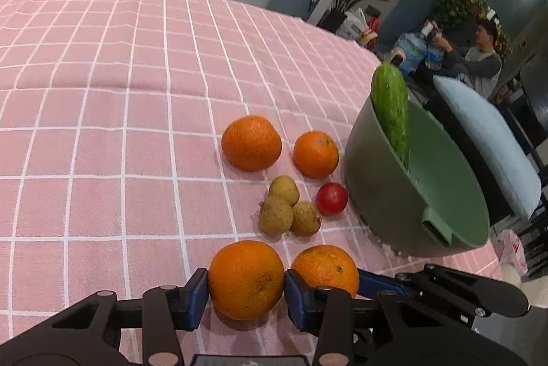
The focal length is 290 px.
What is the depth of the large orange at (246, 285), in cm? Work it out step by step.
Real span ≈ 4.0 cm
Edges: (246, 240), (246, 319)
Span in pixels = 319 − 240 = 79 px
Depth = focal length × real span / span in pixels = 290 × 4.0 / 79 = 14.7 cm
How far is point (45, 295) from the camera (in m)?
0.134
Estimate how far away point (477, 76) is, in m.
1.615
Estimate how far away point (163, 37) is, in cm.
30.6
